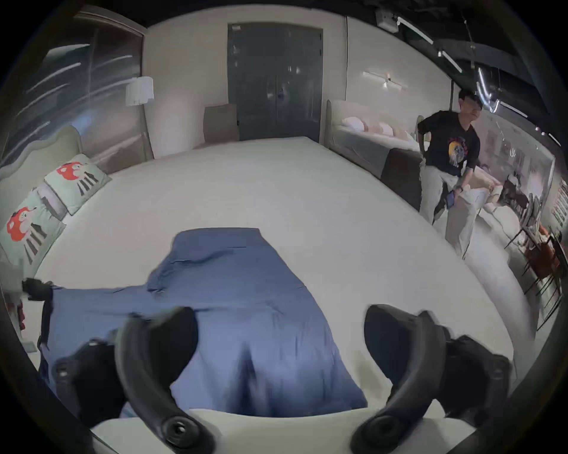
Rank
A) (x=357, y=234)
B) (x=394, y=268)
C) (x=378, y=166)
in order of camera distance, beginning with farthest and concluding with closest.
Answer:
1. (x=378, y=166)
2. (x=357, y=234)
3. (x=394, y=268)

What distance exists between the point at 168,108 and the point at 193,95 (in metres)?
0.436

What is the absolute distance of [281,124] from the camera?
2.356 meters

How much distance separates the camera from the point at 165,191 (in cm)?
46.0

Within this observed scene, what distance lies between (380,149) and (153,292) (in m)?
1.939

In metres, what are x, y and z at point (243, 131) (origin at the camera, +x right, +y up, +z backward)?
(-0.627, 1.480, -2.300)

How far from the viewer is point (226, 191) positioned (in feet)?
1.419

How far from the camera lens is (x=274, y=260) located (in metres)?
0.247

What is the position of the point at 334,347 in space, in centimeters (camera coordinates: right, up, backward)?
(5.5, -13.3, -15.0)

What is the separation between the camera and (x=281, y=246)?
277 millimetres

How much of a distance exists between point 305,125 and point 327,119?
384mm

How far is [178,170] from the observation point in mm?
622

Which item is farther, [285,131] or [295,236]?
[285,131]

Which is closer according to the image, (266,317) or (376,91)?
(266,317)

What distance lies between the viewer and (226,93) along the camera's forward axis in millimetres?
1845

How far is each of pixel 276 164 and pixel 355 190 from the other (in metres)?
0.307

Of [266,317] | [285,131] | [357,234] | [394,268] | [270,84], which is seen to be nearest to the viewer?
[266,317]

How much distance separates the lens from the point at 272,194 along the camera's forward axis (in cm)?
41.5

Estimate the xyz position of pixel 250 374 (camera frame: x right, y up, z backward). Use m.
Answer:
(-0.034, -0.152, -0.127)

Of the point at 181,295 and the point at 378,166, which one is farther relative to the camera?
the point at 378,166

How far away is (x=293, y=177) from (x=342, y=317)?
41.2 centimetres

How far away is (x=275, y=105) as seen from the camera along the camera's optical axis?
2144mm

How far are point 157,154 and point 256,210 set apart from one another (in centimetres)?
281.4
